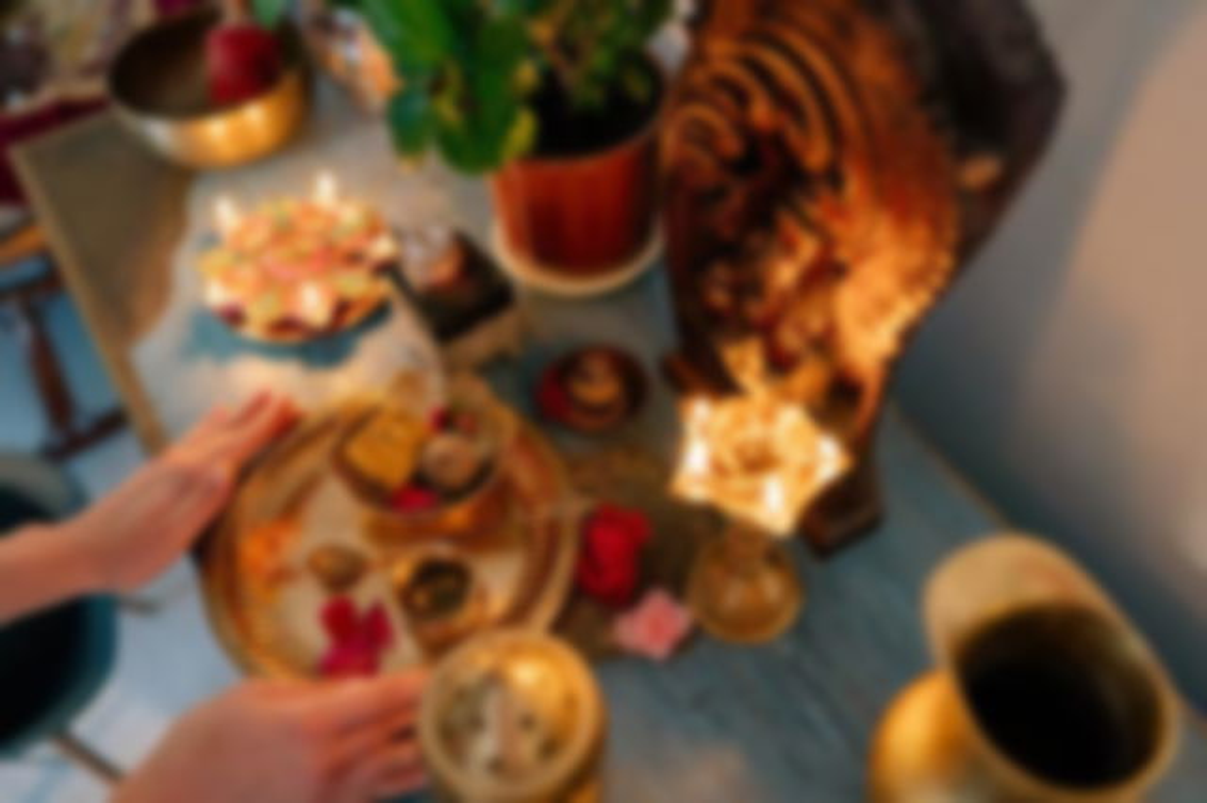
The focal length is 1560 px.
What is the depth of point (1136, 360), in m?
1.161
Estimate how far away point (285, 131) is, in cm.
156.1
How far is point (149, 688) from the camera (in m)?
1.749
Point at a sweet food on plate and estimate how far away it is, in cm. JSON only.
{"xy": [298, 268], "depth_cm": 141.6}
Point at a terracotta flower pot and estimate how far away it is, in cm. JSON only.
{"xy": [581, 204], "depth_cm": 134.0}
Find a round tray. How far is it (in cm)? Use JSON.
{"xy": [342, 519], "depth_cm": 127.5}
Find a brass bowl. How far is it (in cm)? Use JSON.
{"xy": [187, 106], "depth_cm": 154.5}
